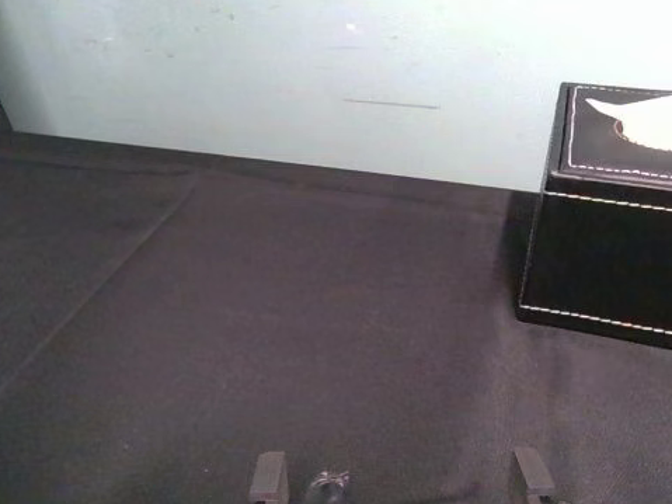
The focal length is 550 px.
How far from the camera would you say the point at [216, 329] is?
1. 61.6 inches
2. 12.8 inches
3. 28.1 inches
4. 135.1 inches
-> 2
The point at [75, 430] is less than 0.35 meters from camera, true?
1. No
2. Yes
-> 2
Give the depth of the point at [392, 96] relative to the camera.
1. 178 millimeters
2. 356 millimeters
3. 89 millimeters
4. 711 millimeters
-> 4
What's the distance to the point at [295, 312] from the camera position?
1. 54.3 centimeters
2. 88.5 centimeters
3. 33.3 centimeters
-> 3
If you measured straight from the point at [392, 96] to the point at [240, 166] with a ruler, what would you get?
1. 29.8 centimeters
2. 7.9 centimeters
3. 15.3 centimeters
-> 1
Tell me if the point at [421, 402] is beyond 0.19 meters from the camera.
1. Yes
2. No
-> 1
